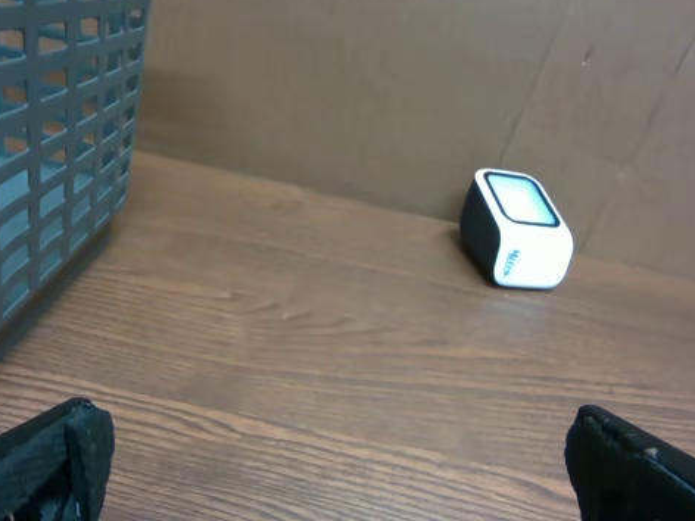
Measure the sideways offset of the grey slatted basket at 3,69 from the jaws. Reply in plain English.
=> It comes to 14.3 cm to the left.
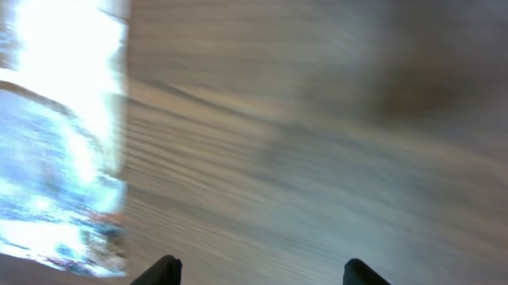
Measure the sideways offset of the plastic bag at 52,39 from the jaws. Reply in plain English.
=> It comes to 11.2 cm to the left.
